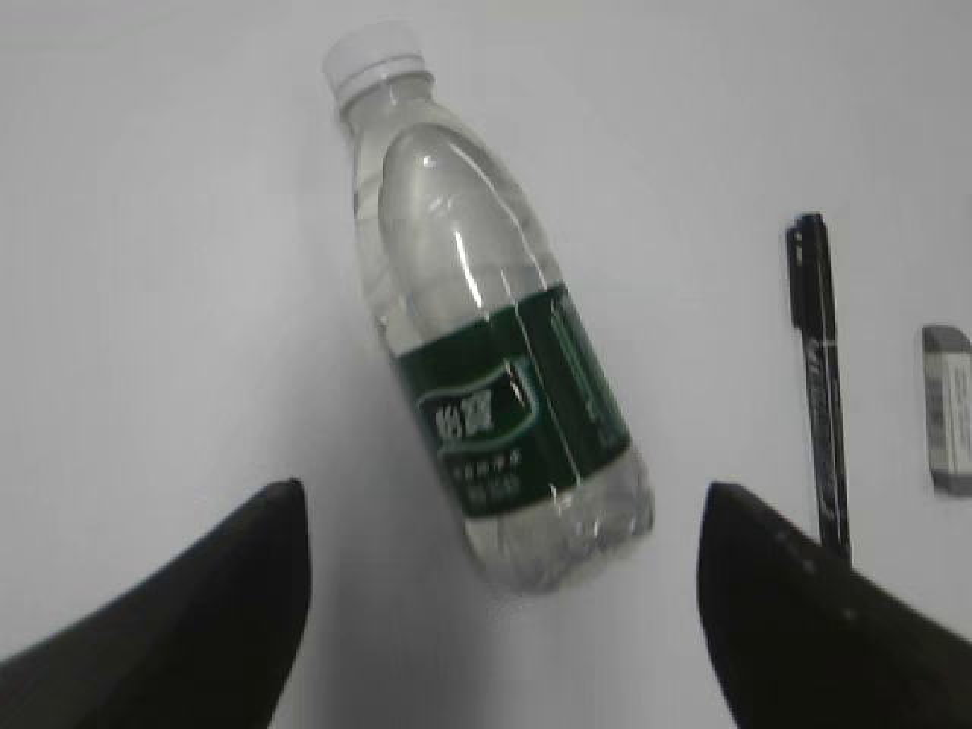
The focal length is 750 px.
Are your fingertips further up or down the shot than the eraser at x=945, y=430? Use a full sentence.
The fingertips are further down in the shot.
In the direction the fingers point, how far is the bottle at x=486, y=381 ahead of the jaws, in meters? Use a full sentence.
Along the gripper's pointing direction, the bottle at x=486, y=381 lies ahead of the fingertips by 0.094 meters.
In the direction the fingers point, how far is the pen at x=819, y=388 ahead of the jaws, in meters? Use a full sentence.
Along the gripper's pointing direction, the pen at x=819, y=388 lies ahead of the fingertips by 0.160 meters.
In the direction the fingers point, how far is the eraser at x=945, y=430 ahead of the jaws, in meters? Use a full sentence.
Along the gripper's pointing direction, the eraser at x=945, y=430 lies ahead of the fingertips by 0.159 meters.
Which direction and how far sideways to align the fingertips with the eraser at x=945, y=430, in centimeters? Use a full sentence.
The lateral move that lines the hand up with the eraser at x=945, y=430 is 17.2 centimeters right.
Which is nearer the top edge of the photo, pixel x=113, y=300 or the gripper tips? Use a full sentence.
Pixel x=113, y=300 is closer to the top edge than the gripper tips.
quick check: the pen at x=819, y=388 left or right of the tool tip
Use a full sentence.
Relative to the gripper, the pen at x=819, y=388 is on the right.
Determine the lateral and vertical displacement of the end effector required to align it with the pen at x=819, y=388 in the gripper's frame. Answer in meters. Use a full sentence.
To center the pen at x=819, y=388 on the tool axis, the gripper moves 0.122 meters right and 0.044 meters down.
